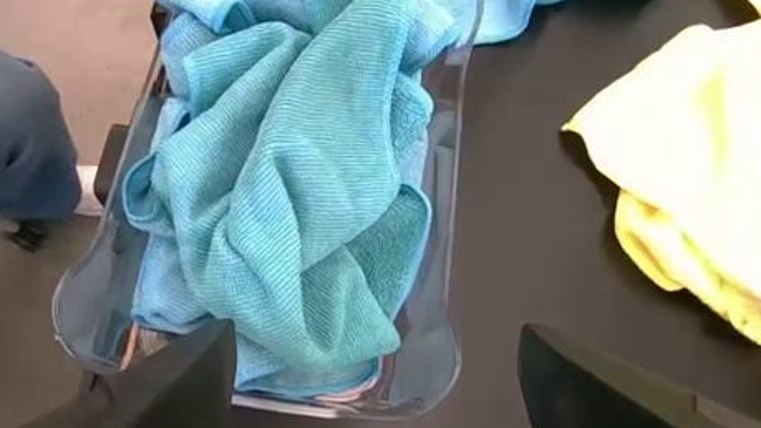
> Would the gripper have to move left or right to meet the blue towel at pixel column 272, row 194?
left
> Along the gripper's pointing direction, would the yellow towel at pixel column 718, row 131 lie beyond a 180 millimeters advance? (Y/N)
Y
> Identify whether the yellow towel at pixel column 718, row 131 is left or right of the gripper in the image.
right
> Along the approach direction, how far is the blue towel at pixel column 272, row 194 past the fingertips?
123 millimeters
